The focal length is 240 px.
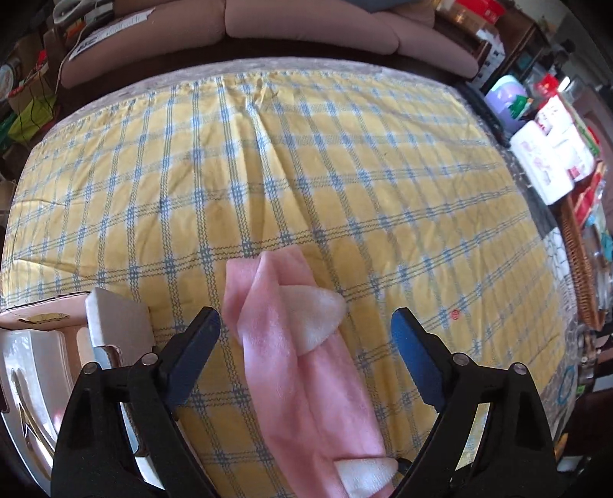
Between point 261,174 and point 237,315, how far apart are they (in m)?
0.11

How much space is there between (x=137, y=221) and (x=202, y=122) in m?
0.11

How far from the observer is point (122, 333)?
3.26 inches

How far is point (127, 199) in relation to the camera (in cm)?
14.8

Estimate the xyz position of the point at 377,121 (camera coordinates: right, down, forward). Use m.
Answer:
(0.081, -0.142, 0.231)

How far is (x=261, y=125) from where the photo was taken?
0.19 meters

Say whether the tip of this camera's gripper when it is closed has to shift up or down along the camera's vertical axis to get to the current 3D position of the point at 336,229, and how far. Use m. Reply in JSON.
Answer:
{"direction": "up", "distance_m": 0.048}

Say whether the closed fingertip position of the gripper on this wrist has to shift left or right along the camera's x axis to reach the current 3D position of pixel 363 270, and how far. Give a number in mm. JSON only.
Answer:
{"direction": "right", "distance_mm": 42}

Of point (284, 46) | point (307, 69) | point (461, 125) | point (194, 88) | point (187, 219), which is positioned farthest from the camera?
point (284, 46)

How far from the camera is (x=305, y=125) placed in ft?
0.67

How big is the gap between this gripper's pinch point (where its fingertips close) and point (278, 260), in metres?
0.03

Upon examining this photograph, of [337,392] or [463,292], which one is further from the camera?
[463,292]

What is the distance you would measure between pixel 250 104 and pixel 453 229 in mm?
233

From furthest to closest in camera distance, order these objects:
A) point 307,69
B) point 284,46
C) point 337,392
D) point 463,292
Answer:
point 284,46 > point 307,69 > point 463,292 > point 337,392

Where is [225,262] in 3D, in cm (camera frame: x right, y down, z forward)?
(-5.2, 1.0, 14.7)

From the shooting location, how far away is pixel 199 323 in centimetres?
8.6

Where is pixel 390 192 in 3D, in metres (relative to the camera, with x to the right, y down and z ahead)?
(0.076, -0.049, 0.198)

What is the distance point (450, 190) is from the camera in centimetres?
21.7

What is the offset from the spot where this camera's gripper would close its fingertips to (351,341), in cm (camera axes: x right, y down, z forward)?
(3.0, 2.8, 1.4)

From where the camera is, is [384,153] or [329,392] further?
[384,153]

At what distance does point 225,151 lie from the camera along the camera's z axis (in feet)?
0.58

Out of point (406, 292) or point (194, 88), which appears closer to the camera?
point (406, 292)

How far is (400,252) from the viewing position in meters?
0.18

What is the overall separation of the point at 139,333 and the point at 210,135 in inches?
6.56

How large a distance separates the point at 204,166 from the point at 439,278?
215 mm

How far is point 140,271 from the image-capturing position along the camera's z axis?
0.13 metres

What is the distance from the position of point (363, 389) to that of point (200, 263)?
0.13m
